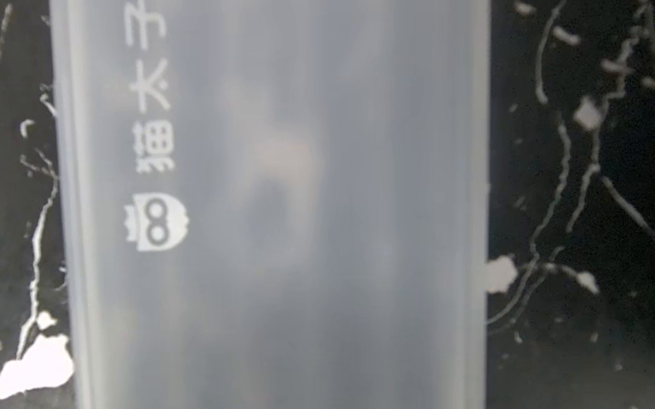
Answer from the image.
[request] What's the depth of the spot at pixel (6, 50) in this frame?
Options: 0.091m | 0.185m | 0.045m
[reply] 0.091m
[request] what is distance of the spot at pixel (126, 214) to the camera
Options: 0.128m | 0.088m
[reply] 0.088m
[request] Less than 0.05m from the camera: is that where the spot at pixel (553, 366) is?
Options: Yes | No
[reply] No
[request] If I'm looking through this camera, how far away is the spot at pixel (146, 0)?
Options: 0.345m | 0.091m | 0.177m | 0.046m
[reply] 0.091m
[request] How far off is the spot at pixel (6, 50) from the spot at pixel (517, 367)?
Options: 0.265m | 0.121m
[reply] 0.121m
